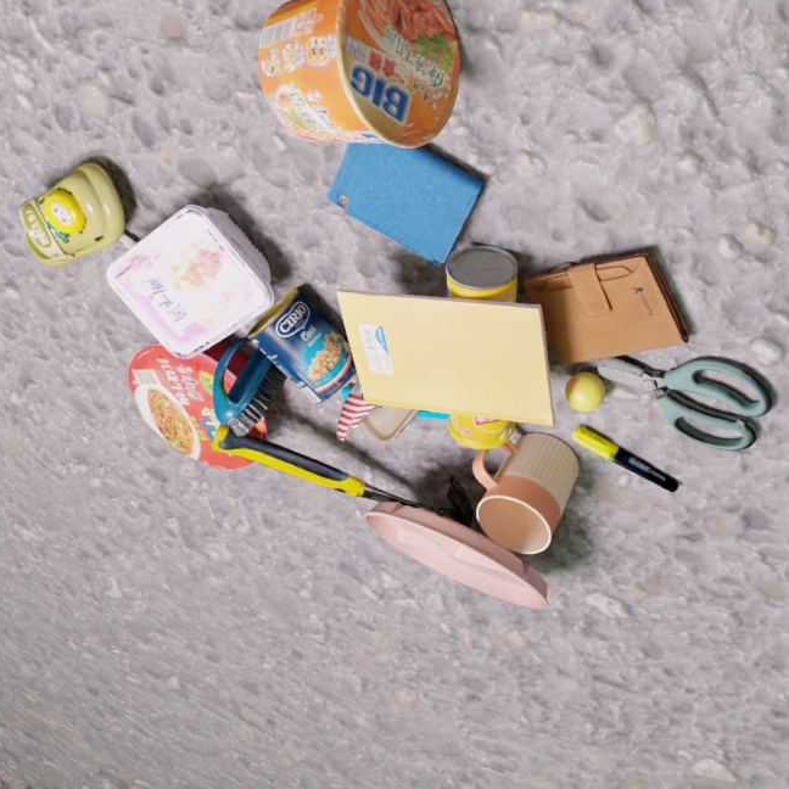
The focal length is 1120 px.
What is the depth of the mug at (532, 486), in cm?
119.6
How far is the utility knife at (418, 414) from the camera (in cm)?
126.0
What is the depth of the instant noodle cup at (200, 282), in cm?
122.2
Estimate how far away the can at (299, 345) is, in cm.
122.5
